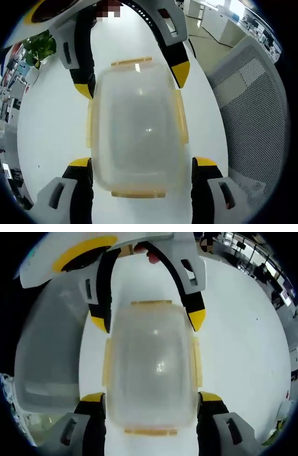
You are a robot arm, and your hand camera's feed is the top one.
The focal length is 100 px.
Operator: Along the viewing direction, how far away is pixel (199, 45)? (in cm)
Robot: 127.7 cm
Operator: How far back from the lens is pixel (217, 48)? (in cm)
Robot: 125.3 cm
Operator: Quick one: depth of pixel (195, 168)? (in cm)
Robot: 7.9 cm
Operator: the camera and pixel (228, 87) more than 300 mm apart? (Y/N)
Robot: N
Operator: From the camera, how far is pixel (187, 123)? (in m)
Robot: 0.175 m
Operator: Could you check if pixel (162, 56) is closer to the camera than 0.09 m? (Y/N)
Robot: N
